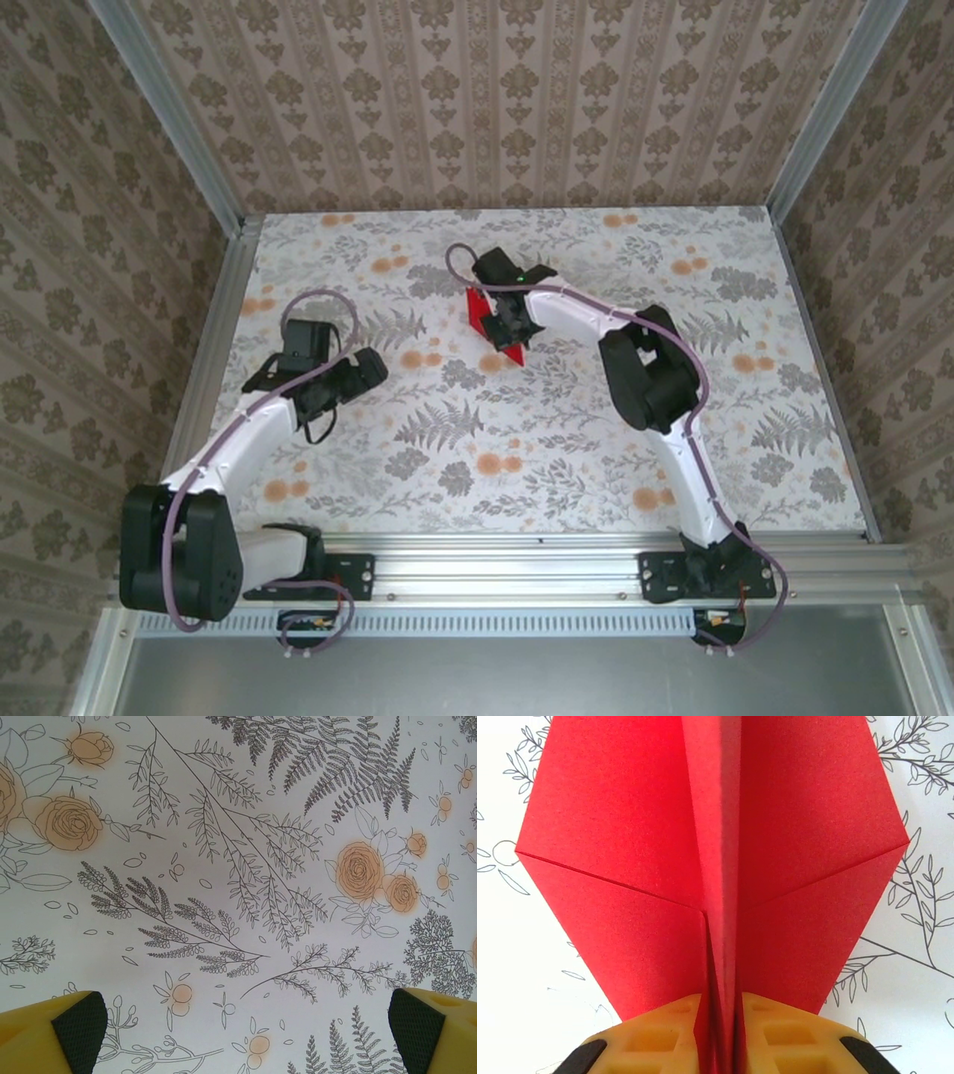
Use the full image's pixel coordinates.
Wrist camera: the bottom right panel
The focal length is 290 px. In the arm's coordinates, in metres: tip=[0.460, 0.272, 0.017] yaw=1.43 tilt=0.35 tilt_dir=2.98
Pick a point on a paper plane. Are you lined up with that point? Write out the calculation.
Paper plane: pixel (626, 865)
Spot straight below the gripper: (721, 1005)
Gap right in the picture ≈ -0.027 m
Gap up in the picture ≈ 0.045 m
Picture right, in the arm's axes = (cos(yaw), sin(yaw)) = (cos(1.43), sin(1.43)) = (0.140, 0.990)
Picture up, in the arm's axes = (-sin(yaw), cos(yaw)) = (-0.990, 0.140)
Move = gap right × picture right + gap up × picture up = -0.027 × (0.140, 0.990) + 0.045 × (-0.990, 0.140) = (-0.048, -0.020) m
New position = tip + move = (0.460, 0.272) + (-0.048, -0.020) = (0.412, 0.252) m
Distance to move = √((-0.048)² + (-0.020)²) = 0.052 m
Lined up (within 0.02 m)? 0.052 ≥ 0.02, so no
